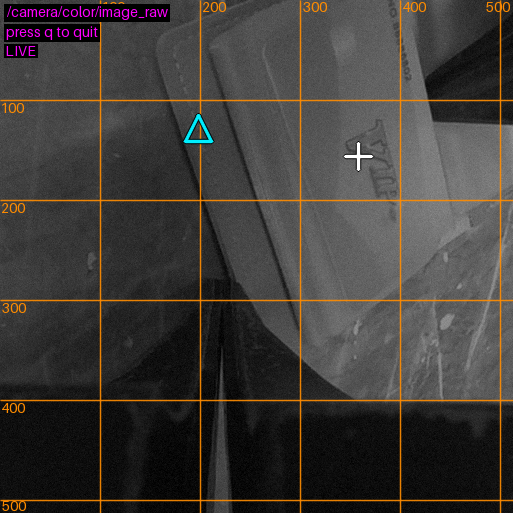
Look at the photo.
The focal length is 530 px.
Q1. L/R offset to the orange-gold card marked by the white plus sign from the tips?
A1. 3.6cm to the right

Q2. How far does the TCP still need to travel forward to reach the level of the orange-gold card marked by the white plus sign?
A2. roughly 3.1cm

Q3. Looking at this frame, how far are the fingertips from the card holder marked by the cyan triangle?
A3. roughly 4.6cm

